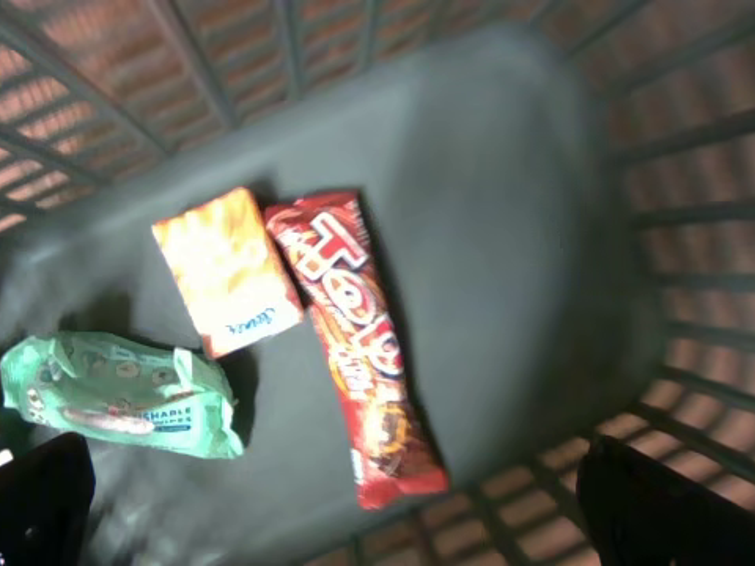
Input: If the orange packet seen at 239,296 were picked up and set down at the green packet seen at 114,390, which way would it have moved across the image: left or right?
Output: left
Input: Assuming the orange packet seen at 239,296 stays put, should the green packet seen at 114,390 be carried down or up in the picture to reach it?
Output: up
